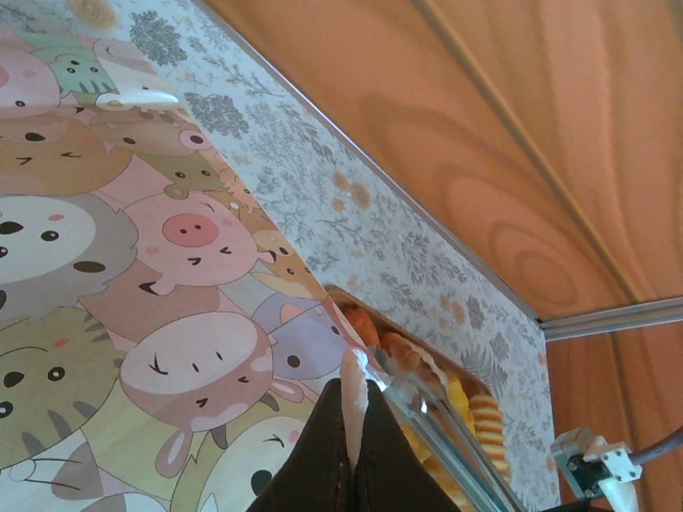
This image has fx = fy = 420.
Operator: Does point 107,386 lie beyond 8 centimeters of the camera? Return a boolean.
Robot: True
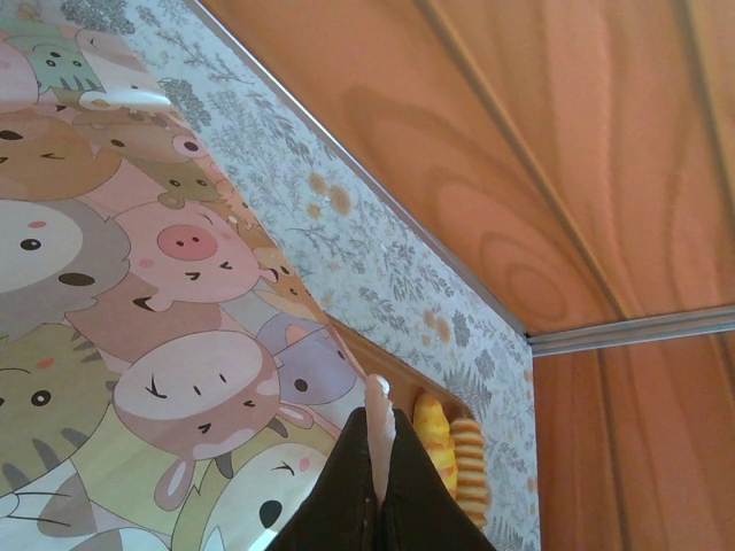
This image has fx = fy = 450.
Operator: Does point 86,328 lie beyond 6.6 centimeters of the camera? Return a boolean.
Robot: True
